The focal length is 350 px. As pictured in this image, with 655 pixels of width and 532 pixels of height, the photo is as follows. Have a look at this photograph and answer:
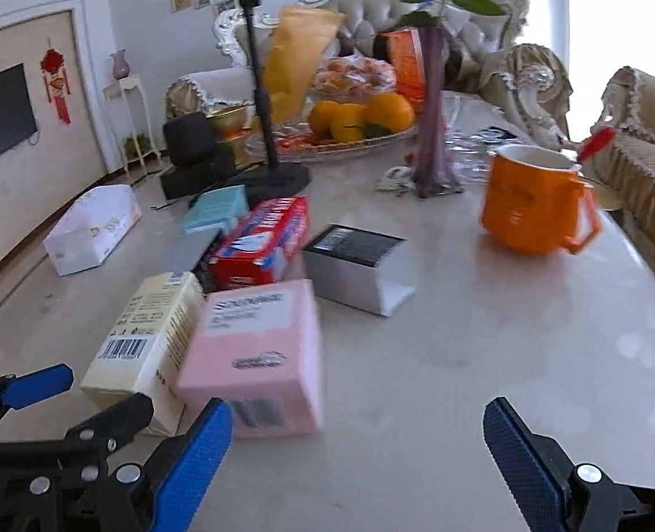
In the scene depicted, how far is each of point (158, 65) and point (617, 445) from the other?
3.688 meters

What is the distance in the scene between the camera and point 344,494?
0.445 ft

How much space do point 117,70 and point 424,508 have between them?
3.834m

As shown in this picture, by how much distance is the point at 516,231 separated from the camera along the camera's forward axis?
0.254 m

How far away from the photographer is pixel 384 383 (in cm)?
18.7

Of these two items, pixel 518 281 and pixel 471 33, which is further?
pixel 471 33

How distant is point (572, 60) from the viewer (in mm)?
1732

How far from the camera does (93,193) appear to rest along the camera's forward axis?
399mm

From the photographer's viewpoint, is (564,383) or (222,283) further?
(222,283)

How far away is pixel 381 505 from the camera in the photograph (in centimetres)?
12.8

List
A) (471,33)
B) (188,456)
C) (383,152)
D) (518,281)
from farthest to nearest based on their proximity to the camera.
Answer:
1. (471,33)
2. (383,152)
3. (518,281)
4. (188,456)

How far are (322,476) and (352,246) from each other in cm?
14.4

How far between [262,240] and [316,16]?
52.5 cm

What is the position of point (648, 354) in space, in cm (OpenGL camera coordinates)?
(21.9, -5.4, -15.7)

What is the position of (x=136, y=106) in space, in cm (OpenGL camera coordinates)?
(-190.3, 162.5, -283.3)

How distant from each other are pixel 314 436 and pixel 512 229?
21.9cm

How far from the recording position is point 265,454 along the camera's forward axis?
6.26 inches

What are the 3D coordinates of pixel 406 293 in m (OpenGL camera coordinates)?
(0.056, -0.019, -0.243)

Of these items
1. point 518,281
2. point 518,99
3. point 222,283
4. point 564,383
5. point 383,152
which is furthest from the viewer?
point 518,99

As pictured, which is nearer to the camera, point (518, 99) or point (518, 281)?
point (518, 281)

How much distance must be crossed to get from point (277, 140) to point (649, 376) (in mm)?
628

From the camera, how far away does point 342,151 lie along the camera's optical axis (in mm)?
478

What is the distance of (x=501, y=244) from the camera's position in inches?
11.32
